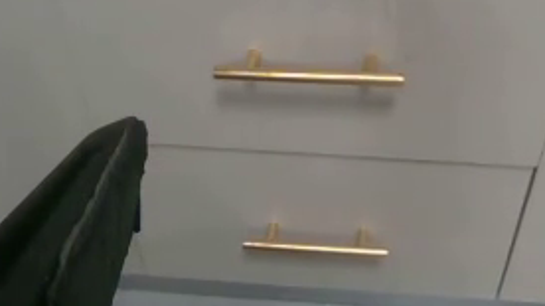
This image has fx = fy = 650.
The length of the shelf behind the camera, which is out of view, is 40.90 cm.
**Question:** What depth would a depth sensor at the camera report for the spot at pixel (496, 224) in millimeters? Answer in JSON.
**Answer:** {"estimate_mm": 624}

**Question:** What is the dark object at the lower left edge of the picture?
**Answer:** Probably a gripper finger

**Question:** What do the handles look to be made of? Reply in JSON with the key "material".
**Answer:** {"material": "metal"}

**Question:** I want to know how far the drawers seen at (309, 14) is from the camera. In millimeters, please. Answer in JSON.
**Answer:** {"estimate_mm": 488}

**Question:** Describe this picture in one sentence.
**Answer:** Two pale drawer fronts with gold bar handles are seen close up, with a dark gripper finger reaching in from the left.

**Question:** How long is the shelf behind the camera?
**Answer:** The shelf behind the camera is 40.90 cm long.

